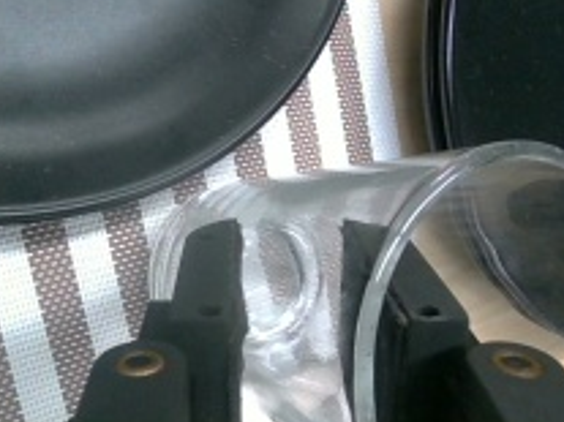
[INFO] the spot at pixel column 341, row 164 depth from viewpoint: 21.2 cm.
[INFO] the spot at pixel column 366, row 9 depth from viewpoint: 21.8 cm.
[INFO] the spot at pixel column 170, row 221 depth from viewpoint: 17.5 cm.
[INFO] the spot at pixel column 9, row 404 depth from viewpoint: 15.1 cm.
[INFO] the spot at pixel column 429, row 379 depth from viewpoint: 7.8 cm.
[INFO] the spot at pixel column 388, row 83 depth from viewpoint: 22.4 cm.
